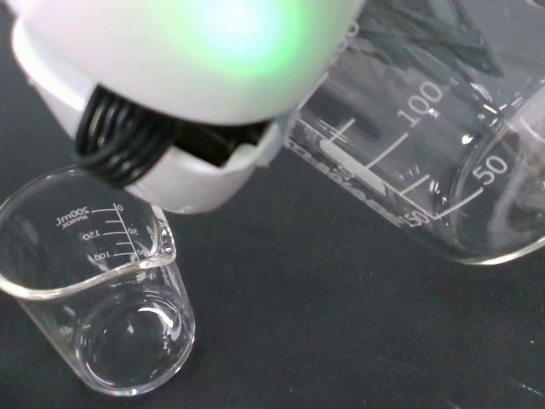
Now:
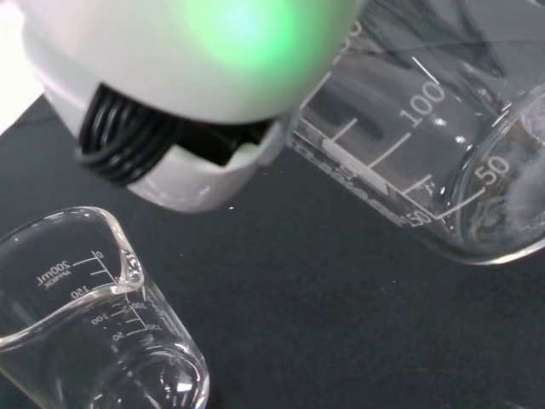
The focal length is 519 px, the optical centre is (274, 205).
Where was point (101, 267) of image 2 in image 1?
[118, 219]
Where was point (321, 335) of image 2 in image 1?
[300, 309]
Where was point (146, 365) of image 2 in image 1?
[137, 304]
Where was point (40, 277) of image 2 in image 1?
[60, 218]
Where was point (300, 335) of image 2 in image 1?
[281, 305]
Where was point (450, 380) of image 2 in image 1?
[405, 372]
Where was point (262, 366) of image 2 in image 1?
[244, 327]
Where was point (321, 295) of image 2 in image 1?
[305, 272]
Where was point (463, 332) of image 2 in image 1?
[423, 333]
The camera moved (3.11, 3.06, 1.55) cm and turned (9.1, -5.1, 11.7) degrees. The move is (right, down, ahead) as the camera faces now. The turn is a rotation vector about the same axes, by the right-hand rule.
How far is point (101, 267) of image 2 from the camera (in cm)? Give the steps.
Same point in image 1: (118, 219)
Lens distortion: small
Without the rotation = (118, 219) rotated by (-9.1, 5.1, -11.7) degrees = (179, 328)
Disparity in x = 179 − 101 = 78 px
Pixels from centre = 179 − 274 = -95 px
Depth = (focal length × move right − pixels from centre × move ahead) / disparity = (519 × 3.11 − (-95) × 1.55) / 78 = (1614.09 − (-147.25)) / 78 = 1761.34 / 78 = 22.6 cm
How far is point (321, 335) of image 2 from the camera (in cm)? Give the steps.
Same point in image 1: (300, 309)
Lens distortion: small
Without the rotation = (300, 309) rotated by (-9.1, 5.1, -11.7) degrees = (379, 387)
Disparity in x = 379 − 321 = 58 px
Pixels from centre = 379 − 274 = 105 px
Depth = (focal length × move right − pixels from centre × move ahead) / disparity = (519 × 3.11 − 105 × 1.55) / 58 = (1614.09 − 162.75) / 58 = 1451.34 / 58 = 25.0 cm
